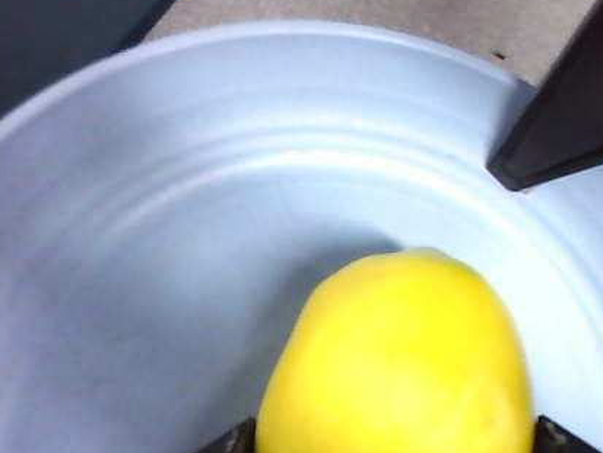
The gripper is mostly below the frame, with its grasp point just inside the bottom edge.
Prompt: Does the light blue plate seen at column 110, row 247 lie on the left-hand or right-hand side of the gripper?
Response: left

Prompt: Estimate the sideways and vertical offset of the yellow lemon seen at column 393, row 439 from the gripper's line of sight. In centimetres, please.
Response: 0.0 cm to the left; 1.8 cm up

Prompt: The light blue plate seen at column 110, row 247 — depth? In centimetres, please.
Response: about 17.9 cm

